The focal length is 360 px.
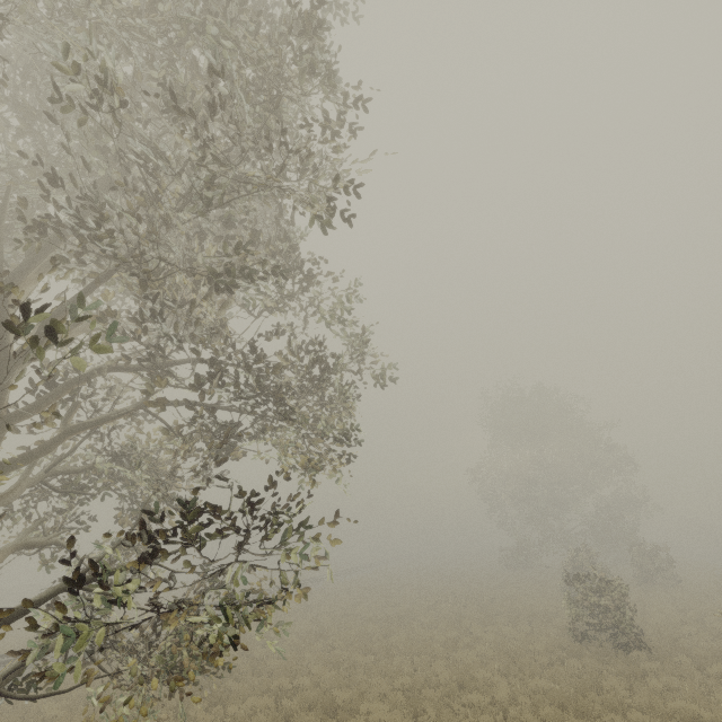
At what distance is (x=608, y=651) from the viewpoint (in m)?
13.5

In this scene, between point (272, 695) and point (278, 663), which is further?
point (278, 663)

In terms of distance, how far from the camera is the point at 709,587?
2330 cm

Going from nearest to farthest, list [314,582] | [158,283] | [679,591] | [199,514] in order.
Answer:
[199,514] → [158,283] → [679,591] → [314,582]

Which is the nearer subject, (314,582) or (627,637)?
(627,637)

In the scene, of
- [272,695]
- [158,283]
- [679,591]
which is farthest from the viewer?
[679,591]

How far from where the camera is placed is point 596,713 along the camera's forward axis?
31.9 feet

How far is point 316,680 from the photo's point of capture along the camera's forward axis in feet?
42.7

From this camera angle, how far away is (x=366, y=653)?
15695 mm

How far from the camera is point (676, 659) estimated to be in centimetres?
1259

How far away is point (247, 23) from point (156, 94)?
275 cm

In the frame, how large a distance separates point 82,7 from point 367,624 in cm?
2553

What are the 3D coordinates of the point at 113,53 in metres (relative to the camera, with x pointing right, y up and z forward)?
(-3.01, 3.73, 4.38)

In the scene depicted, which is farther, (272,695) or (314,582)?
(314,582)

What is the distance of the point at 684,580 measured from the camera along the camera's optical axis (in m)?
25.8

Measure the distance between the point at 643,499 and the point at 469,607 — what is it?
23.2 m

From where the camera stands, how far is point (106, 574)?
3.89 metres
